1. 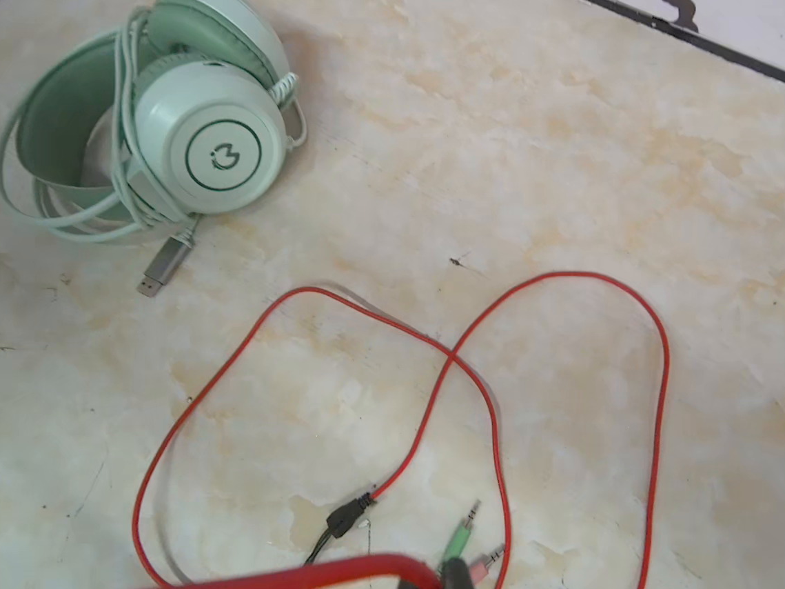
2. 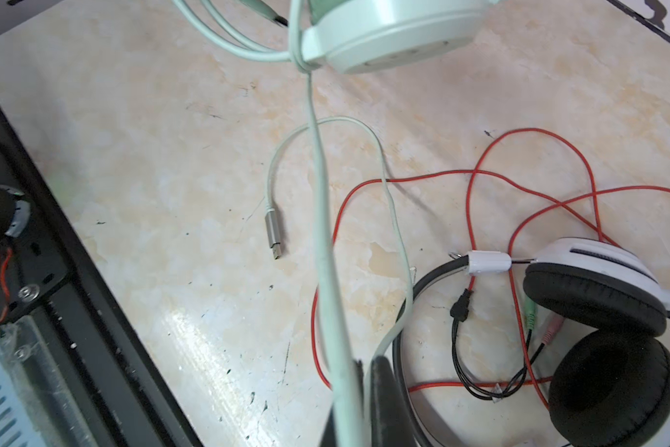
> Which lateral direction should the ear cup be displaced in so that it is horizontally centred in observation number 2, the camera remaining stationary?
left
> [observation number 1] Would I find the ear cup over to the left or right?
left
